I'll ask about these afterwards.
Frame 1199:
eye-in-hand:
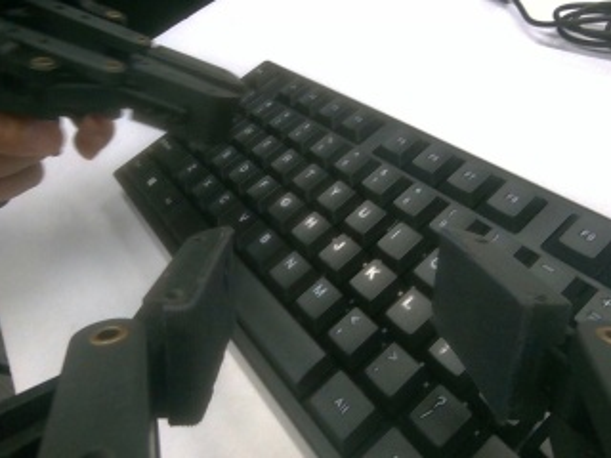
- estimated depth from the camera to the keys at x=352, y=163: 19.4 centimeters
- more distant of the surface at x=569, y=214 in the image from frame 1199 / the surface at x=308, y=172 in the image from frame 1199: The surface at x=308, y=172 in the image from frame 1199
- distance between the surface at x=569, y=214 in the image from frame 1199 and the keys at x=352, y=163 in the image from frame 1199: 8.9 centimeters
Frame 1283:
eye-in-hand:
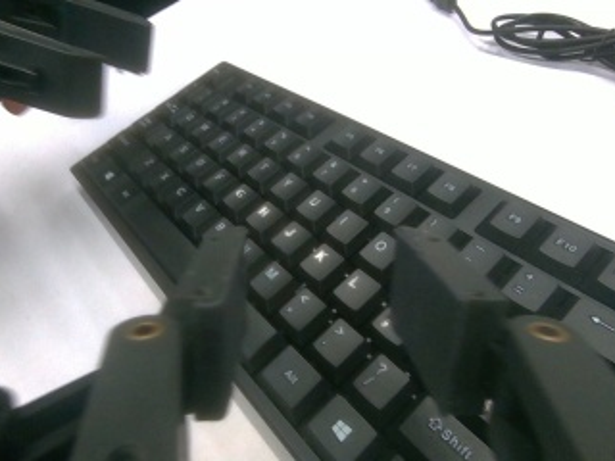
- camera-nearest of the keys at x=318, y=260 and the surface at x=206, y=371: The surface at x=206, y=371
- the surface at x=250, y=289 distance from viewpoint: 16.9 centimeters
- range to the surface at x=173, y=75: 33.2 centimeters
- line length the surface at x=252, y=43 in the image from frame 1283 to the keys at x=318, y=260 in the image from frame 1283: 24.4 centimeters
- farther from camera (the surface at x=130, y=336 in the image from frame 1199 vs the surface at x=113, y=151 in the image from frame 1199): The surface at x=113, y=151 in the image from frame 1199
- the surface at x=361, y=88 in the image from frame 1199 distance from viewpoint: 26.6 centimeters
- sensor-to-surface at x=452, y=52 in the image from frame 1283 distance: 27.5 centimeters
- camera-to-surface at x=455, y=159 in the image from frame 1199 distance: 17.9 centimeters
